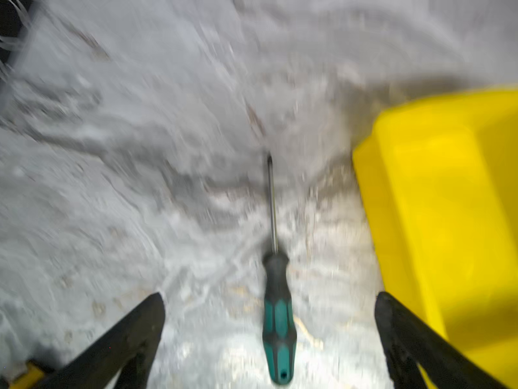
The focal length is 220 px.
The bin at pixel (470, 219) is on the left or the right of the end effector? Right.
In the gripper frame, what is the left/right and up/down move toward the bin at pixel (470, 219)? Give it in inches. Right 9.0 inches; down 2.1 inches.
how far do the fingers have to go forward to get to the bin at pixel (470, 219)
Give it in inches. 5.7 inches.
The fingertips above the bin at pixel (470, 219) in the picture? No.
